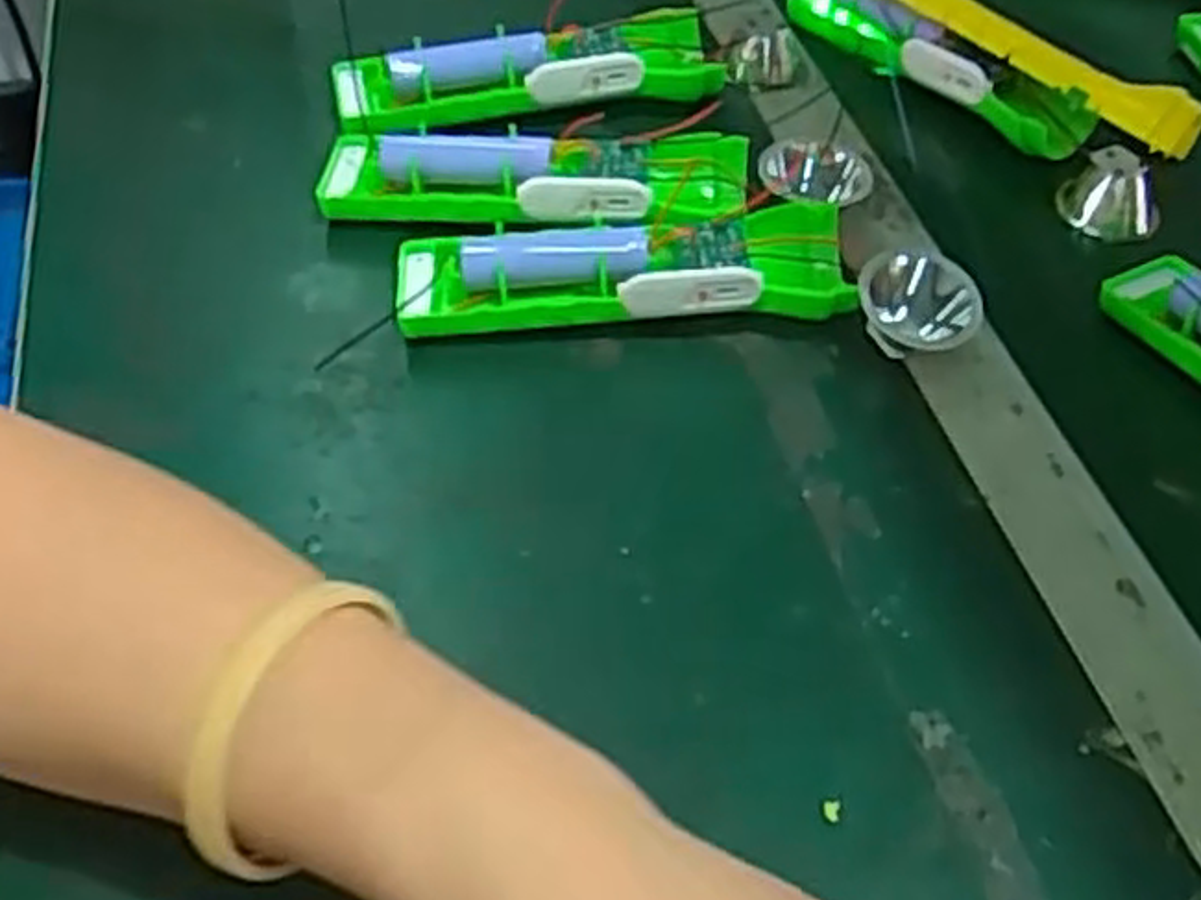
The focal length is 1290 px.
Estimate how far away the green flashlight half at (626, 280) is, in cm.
47.4
